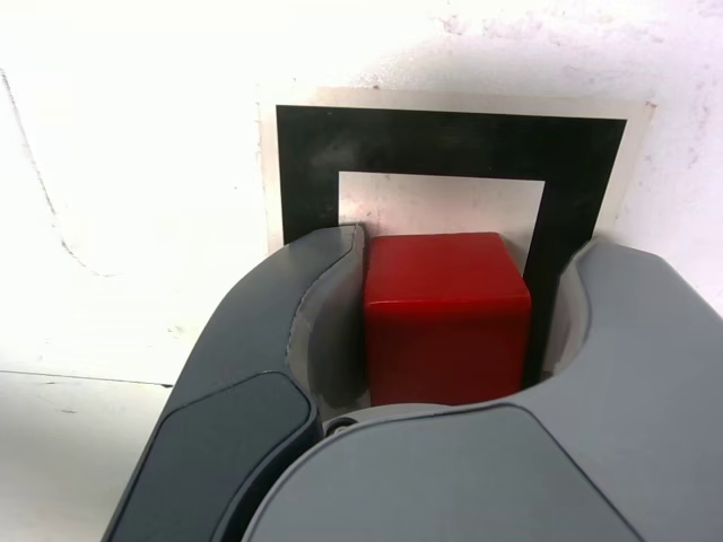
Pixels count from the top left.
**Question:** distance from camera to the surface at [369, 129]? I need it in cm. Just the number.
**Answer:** 13

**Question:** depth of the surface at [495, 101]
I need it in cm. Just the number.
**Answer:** 12

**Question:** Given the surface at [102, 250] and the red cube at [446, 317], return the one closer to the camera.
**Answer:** red cube at [446, 317]

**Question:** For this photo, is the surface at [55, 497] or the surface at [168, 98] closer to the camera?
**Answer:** surface at [168, 98]

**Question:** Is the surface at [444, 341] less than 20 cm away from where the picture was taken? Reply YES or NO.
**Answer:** YES

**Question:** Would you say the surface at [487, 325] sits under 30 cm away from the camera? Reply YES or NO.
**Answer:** YES

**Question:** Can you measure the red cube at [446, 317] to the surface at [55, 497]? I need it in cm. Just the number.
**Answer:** 24

